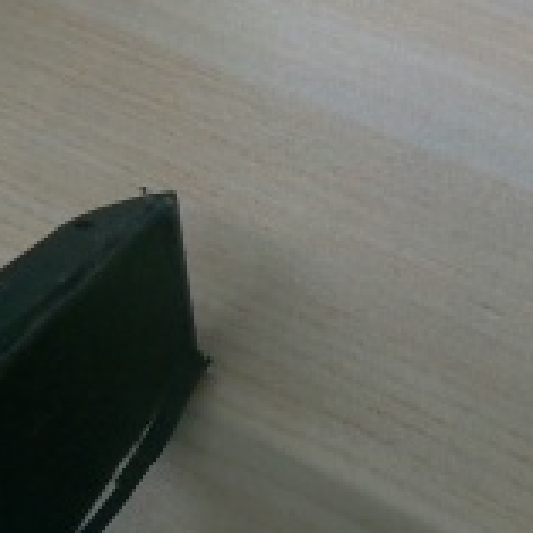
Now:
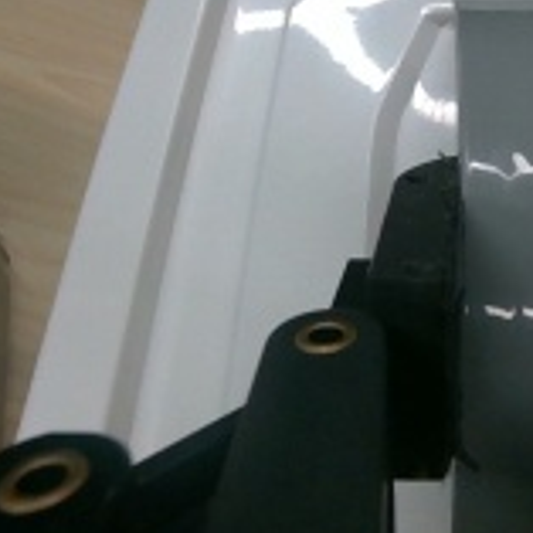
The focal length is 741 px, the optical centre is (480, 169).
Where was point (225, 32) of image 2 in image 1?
out of view
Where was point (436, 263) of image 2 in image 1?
on the gripper
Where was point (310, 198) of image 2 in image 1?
out of view
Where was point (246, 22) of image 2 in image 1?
out of view
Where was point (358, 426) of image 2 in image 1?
on the gripper
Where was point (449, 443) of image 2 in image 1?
on the gripper
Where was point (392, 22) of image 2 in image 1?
out of view
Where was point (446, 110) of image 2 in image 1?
out of view
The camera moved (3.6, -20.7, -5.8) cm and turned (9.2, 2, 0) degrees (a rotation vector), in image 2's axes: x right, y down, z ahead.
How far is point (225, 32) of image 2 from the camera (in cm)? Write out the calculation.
Match in image 1: out of view, so can't triangulate
Depth by eye ~ 17.7 cm
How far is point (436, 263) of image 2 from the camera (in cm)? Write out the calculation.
Match in image 1: it moves with the camera, so can't triangulate
Depth by eye ~ 7.3 cm
